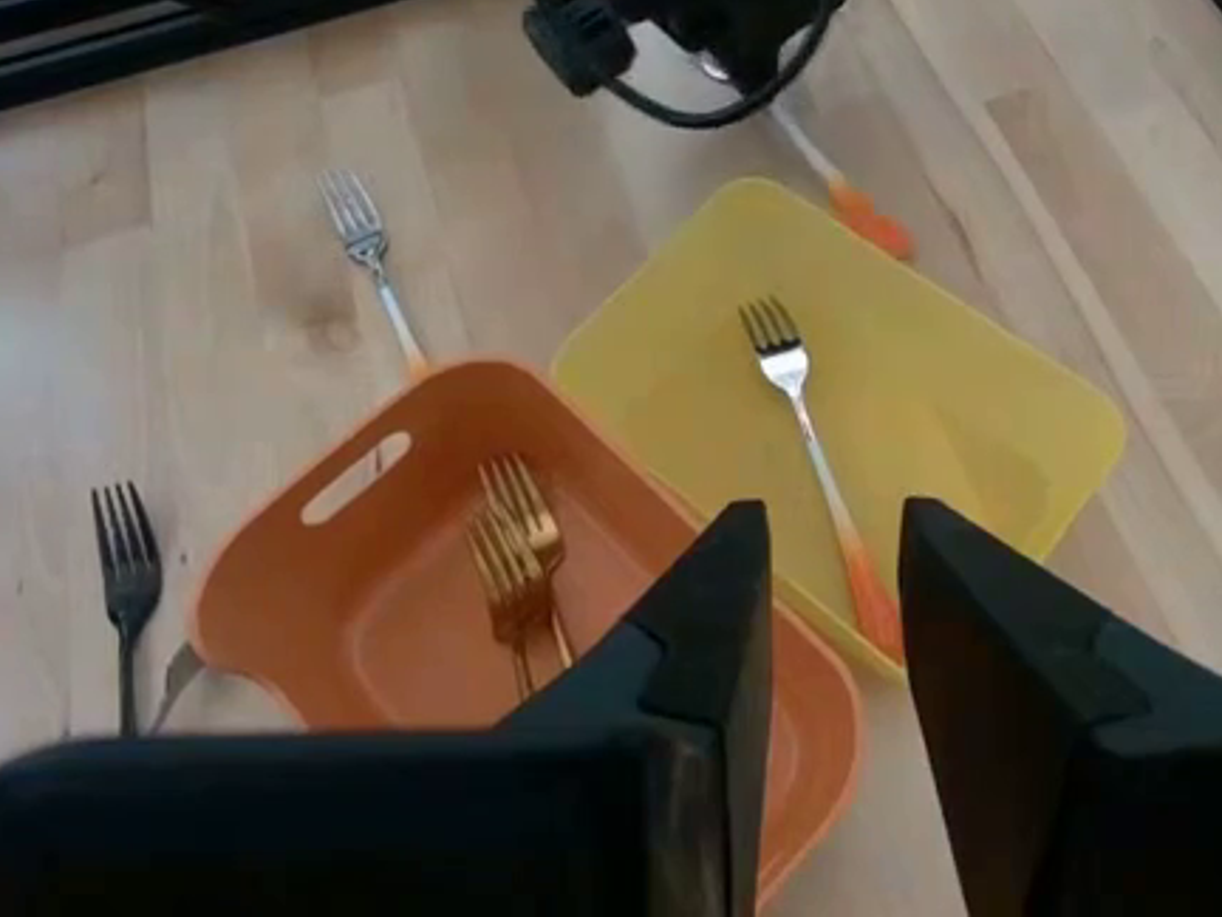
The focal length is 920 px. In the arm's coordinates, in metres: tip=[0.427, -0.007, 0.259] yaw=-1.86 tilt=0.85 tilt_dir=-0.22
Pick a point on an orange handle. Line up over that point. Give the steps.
Orange handle: at (864, 584)
Where the gripper would land: (817, 776)
Error right in the picture ≈ 0.022 m
Error up in the picture ≈ 0.076 m
Picture right, in the arm's axes = (cos(yaw), sin(yaw)) = (cos(-1.86), sin(-1.86)) = (-0.285, -0.958)
Picture up, in the arm's axes = (-sin(yaw), cos(yaw)) = (0.958, -0.285)
Move = error right · picture right + error up · picture up = 0.022 · (-0.285, -0.958) + 0.076 · (0.958, -0.285) = (0.067, -0.043) m
Target = tip + move = (0.427, -0.007) + (0.067, -0.043) = (0.494, -0.050) m
Length of the move = √(0.067² + (-0.043)²) = 0.080 m
Lined up already (within 0.02 m)? 0.080 ≥ 0.02, so no
